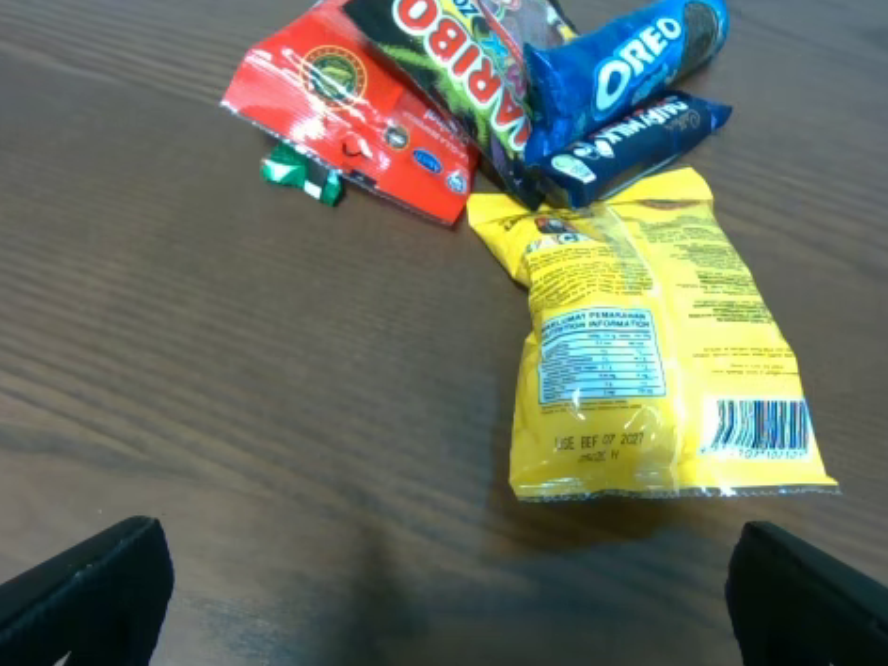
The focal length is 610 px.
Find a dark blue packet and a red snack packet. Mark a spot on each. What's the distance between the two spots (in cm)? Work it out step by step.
Dark blue packet: at (638, 145), depth ≈ 28.8 cm
Red snack packet: at (317, 91), depth ≈ 26.3 cm
Offset in the image plane ≈ 14.8 cm
Depth offset = 28.8 - 26.3 = 2.5 cm
Total distance = √(offset in the image plane² + depth offset²) = √(14.8² + 2.5²) = 15.0 cm
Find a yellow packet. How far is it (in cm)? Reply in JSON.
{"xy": [663, 409], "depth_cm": 19.3}
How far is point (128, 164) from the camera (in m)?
0.286
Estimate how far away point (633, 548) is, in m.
0.204
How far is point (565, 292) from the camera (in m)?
0.216
